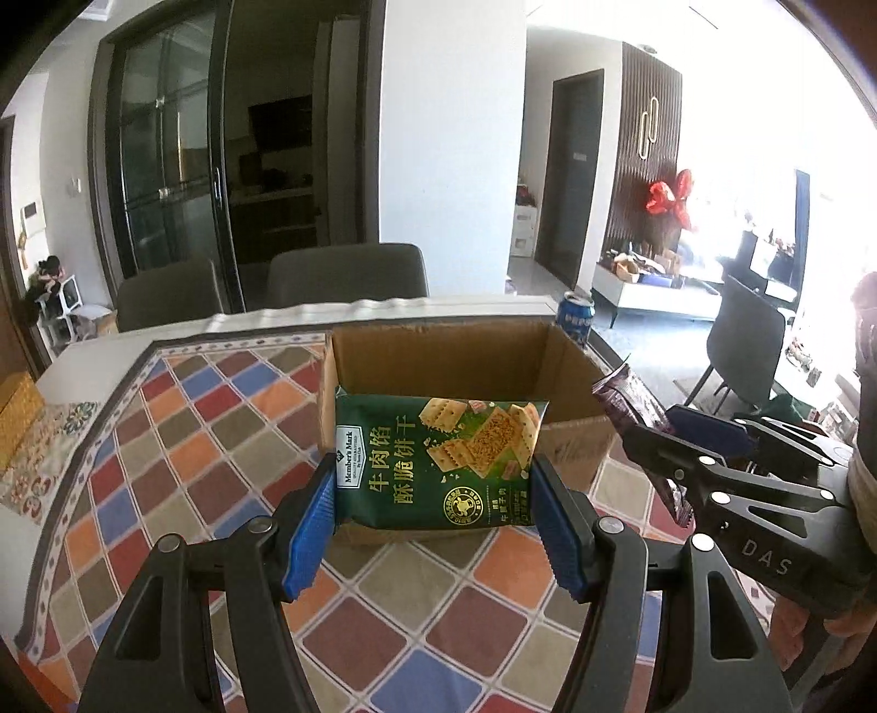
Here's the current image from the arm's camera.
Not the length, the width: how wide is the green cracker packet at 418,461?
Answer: Maybe 4.5 centimetres.
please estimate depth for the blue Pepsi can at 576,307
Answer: The blue Pepsi can at 576,307 sits about 49.9 centimetres away.
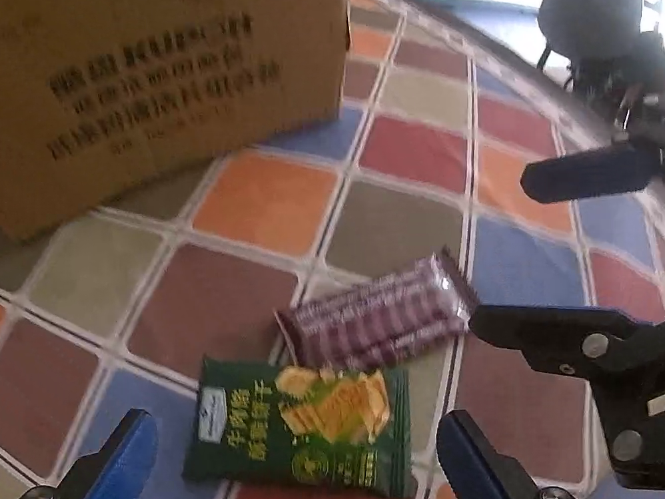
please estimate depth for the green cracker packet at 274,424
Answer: The green cracker packet at 274,424 sits about 15.0 centimetres away.
